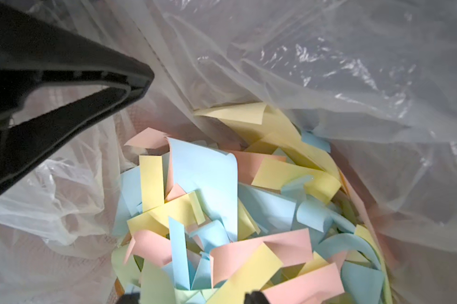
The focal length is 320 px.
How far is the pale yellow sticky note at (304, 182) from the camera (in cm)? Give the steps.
Actual span ≈ 5.1 cm
Endpoints: (258, 170), (337, 191)
Apparent span = √((337 - 258)² + (191 - 170)²) = 82 px
Depth = focal length × actual span / apparent span = 320 × 5.1 / 82 = 19.9 cm
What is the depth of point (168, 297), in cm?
18.8
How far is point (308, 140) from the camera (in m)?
0.181
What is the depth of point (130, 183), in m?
0.216
